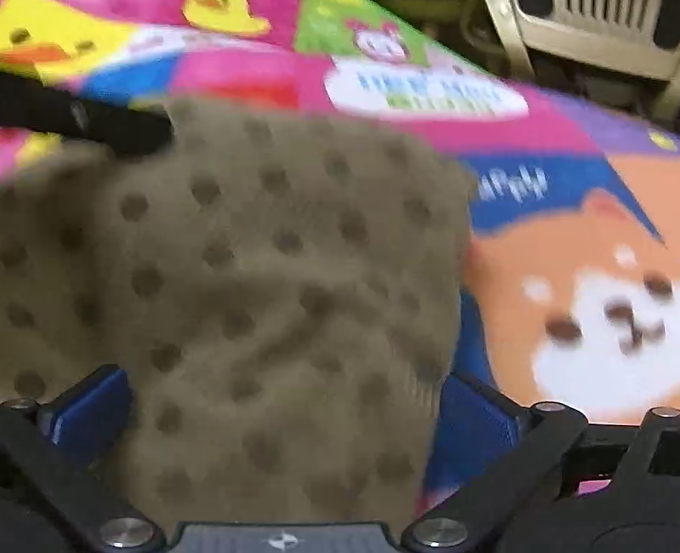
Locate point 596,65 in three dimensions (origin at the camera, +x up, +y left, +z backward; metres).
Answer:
(0.334, -0.427, -0.742)

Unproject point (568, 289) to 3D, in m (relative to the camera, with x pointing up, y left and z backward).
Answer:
(-0.006, -0.099, -0.213)

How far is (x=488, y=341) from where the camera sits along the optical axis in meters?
0.194

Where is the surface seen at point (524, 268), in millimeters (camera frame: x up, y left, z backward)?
(3, -81, -223)

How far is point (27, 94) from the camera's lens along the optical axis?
119mm

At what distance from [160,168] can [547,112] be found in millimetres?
279

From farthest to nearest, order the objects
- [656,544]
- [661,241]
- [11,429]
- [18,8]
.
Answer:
[18,8]
[661,241]
[11,429]
[656,544]

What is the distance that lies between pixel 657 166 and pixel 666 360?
0.161m

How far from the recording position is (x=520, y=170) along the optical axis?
0.914 ft

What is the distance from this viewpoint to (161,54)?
0.418 metres

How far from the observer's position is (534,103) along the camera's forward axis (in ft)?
1.128

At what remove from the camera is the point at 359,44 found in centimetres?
67.7

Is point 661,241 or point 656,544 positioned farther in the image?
point 661,241

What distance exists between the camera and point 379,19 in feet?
2.385

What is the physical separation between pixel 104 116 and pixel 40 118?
0.069 ft

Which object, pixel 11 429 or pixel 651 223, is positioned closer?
pixel 11 429

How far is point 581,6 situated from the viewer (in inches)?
28.60

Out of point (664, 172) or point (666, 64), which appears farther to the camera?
point (666, 64)

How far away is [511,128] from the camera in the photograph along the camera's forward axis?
0.313m

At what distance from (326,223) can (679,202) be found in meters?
0.232

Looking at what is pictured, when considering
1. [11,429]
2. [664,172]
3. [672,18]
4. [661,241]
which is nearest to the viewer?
[11,429]

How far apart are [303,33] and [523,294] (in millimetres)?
573

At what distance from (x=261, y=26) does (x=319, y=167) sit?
1.908 ft
